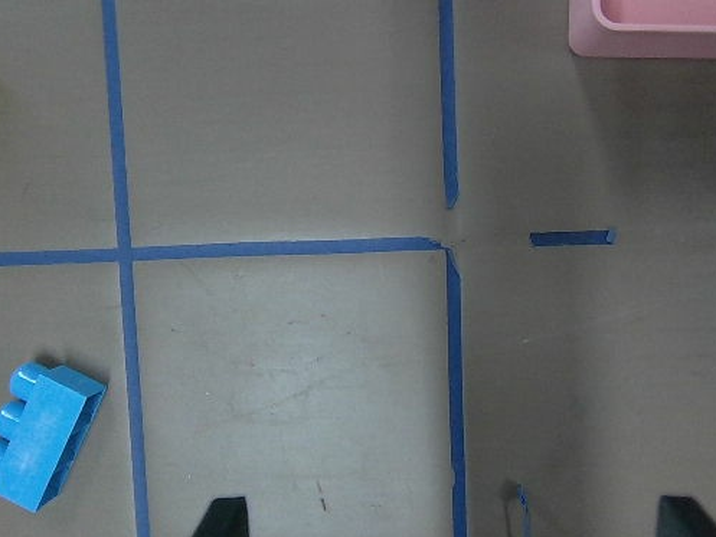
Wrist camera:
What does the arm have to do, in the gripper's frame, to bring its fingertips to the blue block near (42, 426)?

27.1 cm to the left, 8.9 cm down, 29.9 cm forward

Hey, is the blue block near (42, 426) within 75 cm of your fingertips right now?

yes

